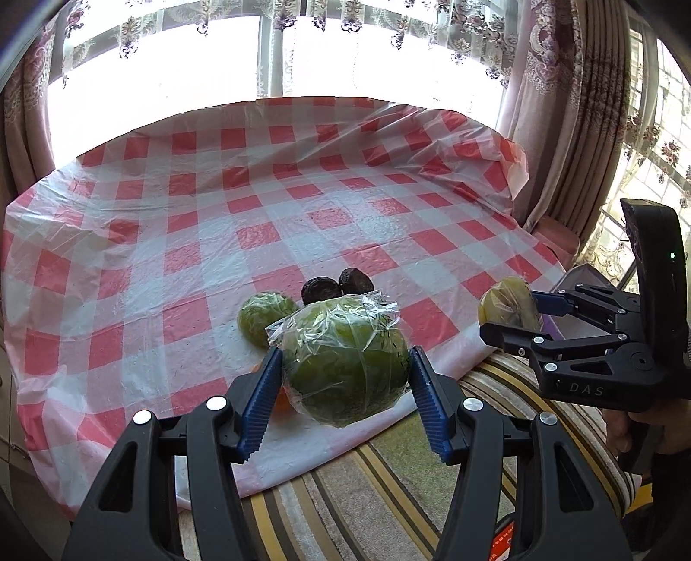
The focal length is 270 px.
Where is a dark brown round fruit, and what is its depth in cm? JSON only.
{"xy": [320, 289], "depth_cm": 25.7}
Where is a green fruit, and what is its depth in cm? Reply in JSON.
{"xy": [262, 308], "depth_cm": 22.2}
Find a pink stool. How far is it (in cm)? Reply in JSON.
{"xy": [548, 230], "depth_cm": 102.5}
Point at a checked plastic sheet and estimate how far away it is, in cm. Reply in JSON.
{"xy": [135, 254], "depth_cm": 31.1}
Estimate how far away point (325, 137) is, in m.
0.567
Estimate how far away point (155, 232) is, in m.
0.353
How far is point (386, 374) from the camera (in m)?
0.096
